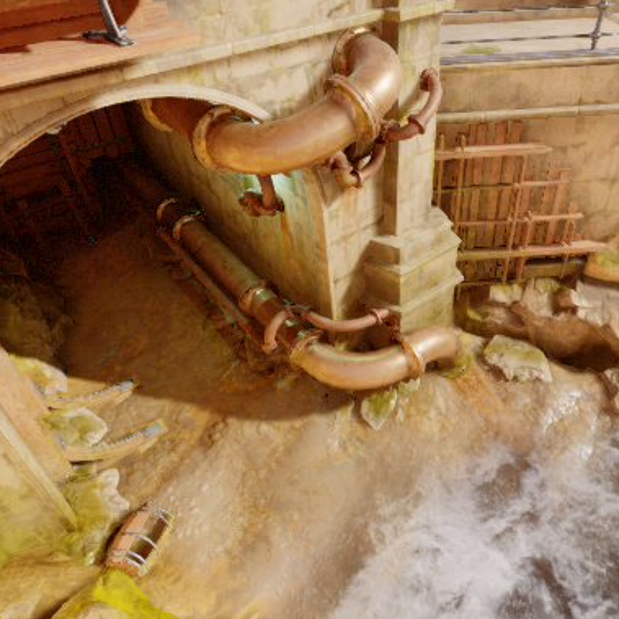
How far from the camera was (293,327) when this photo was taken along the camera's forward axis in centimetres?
810

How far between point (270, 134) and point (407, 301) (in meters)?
3.66

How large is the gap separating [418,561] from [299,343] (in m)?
3.27

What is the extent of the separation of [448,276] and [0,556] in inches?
260

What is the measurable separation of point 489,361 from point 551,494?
2156 millimetres

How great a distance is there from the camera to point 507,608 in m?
6.79

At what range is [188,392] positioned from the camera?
902 centimetres

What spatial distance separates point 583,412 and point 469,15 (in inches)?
264

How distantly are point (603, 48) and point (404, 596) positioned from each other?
7.81m

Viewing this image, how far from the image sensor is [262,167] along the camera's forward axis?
5126 millimetres

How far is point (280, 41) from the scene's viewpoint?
4886 millimetres

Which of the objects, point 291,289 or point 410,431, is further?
point 291,289

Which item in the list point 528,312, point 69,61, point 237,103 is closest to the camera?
point 69,61

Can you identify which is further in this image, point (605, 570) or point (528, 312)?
point (528, 312)

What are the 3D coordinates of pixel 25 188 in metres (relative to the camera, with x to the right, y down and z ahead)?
(-6.33, -2.81, 12.34)

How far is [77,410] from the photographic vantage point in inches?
348

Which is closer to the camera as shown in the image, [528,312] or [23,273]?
[528,312]

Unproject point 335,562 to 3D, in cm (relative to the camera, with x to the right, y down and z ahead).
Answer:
(38, 317, 697)

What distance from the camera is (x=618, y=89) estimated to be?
261 inches

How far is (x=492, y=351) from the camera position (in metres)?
8.64

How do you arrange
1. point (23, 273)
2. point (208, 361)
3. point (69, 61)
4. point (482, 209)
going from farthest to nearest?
point (23, 273)
point (208, 361)
point (482, 209)
point (69, 61)

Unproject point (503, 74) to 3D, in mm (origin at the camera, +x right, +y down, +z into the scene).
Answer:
(2644, -3198, 6564)

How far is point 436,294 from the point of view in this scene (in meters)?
7.86
